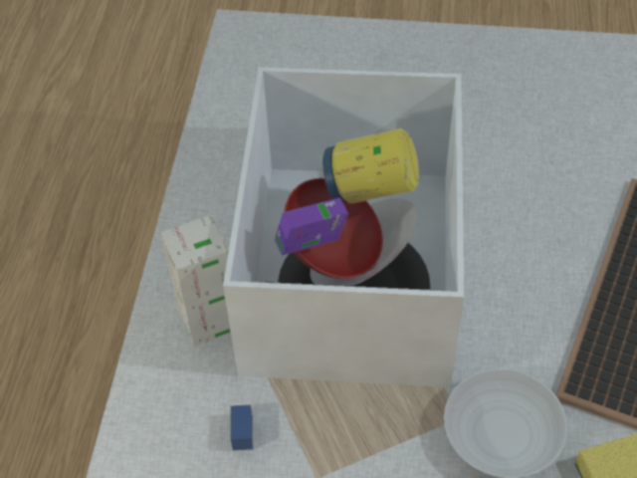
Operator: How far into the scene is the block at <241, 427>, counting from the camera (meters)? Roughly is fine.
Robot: 1.4 m.
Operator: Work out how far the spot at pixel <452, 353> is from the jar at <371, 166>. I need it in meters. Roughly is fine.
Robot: 0.3 m.
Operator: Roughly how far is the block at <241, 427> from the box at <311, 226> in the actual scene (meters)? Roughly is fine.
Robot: 0.3 m.
